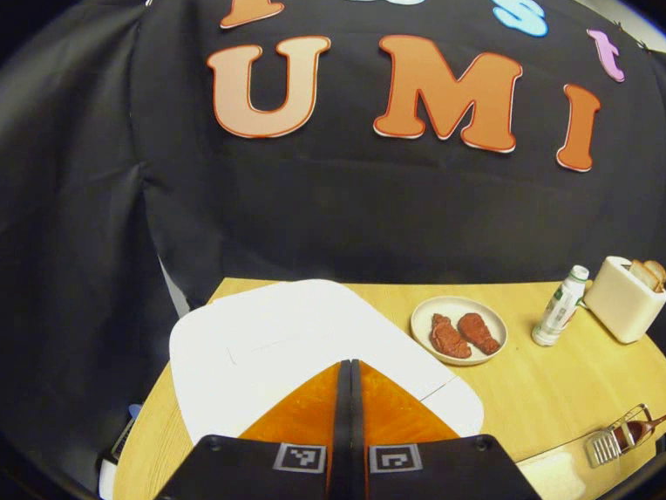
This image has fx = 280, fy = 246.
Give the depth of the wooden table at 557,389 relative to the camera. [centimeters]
Approximately 29.5 cm.

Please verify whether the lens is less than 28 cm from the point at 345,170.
No.

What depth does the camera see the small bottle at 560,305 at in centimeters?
Approximately 39.9 cm.

